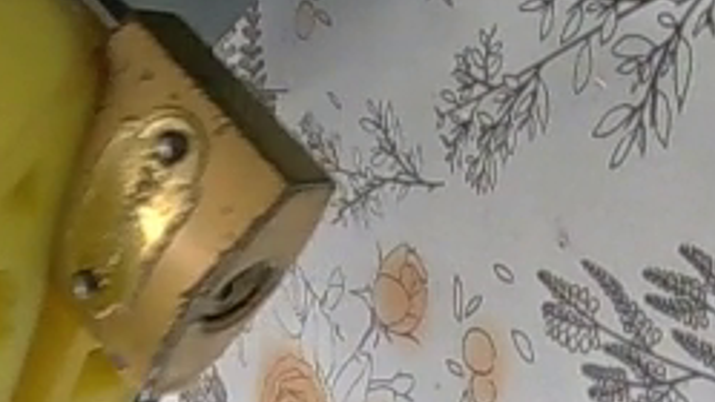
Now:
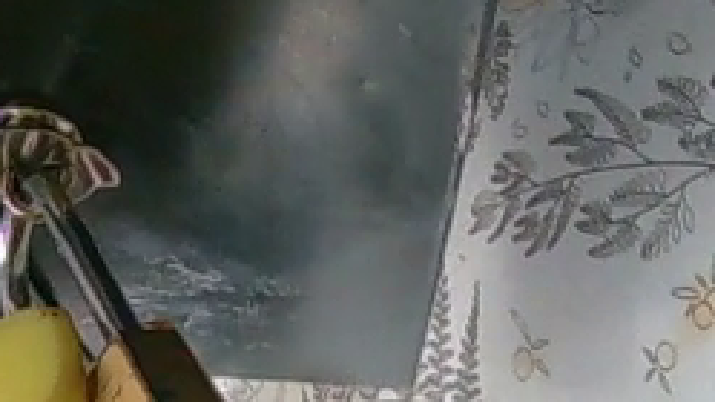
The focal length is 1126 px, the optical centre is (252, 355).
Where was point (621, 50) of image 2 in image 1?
out of view
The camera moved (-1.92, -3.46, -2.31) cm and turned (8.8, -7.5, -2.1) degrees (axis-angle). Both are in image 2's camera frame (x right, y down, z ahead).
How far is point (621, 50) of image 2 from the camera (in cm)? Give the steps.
In image 1: out of view, so can't triangulate
Estimated depth: about 22.4 cm
